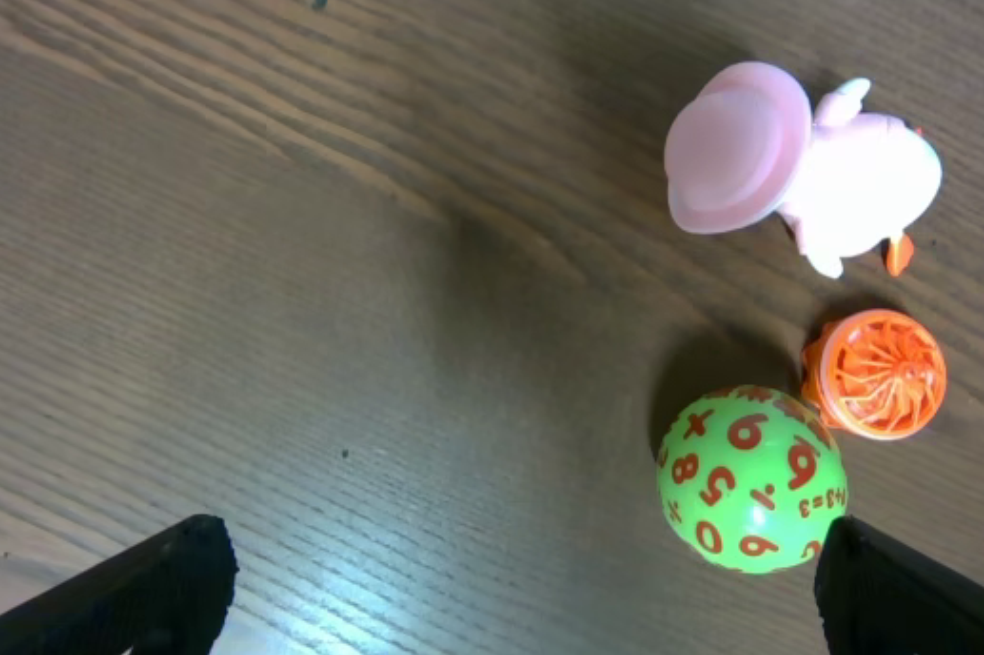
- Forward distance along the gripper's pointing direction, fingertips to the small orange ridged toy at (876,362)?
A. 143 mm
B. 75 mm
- A
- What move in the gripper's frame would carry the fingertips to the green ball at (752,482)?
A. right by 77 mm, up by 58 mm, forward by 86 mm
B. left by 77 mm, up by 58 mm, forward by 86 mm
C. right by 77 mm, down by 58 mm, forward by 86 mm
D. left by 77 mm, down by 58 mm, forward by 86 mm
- C
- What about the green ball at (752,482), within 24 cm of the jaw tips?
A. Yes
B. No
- A
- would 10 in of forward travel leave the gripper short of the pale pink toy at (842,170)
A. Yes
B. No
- B
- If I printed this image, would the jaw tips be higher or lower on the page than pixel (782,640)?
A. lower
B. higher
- B
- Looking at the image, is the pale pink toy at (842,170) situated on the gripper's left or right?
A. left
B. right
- B
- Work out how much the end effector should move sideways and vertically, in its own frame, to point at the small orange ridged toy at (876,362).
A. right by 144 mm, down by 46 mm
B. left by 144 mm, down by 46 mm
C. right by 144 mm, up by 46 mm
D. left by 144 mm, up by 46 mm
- A
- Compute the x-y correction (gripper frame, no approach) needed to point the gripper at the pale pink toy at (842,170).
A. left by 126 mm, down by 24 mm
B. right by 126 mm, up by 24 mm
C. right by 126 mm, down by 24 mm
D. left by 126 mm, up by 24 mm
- B
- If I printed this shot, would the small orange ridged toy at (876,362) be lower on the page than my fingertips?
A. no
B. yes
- A
